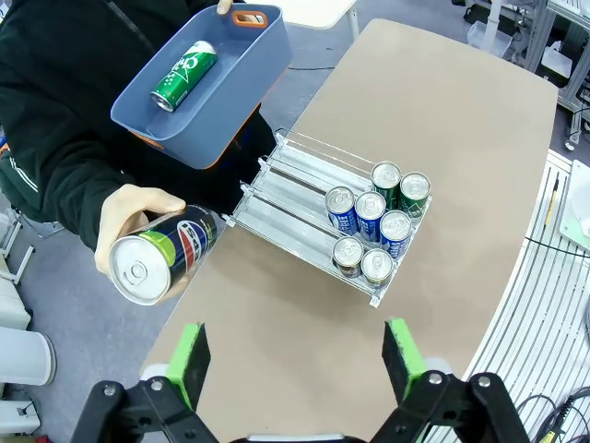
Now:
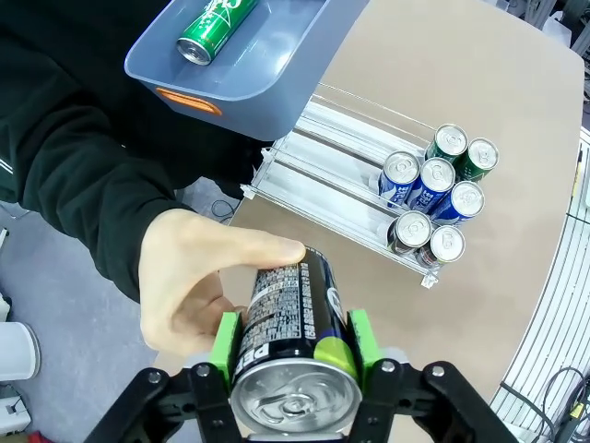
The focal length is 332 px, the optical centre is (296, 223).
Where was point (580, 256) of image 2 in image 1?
[552, 283]
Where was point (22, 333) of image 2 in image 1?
[40, 342]
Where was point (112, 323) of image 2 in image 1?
[126, 340]
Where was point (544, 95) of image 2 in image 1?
[508, 127]
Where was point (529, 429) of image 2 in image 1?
out of view
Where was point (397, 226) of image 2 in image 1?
[335, 249]
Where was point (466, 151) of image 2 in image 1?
[398, 185]
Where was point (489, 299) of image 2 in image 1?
[437, 320]
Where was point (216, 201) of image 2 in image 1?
hidden
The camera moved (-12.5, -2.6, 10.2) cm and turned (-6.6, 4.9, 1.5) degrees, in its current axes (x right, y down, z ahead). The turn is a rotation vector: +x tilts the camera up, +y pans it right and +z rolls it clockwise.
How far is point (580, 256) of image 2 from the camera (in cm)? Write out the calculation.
In image 1: (552, 283)
Lens distortion: too large to triangulate
Depth ≈ 60.5 cm
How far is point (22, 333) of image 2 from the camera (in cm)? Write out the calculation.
In image 1: (40, 342)
Lens distortion: too large to triangulate
Depth ≈ 150.5 cm
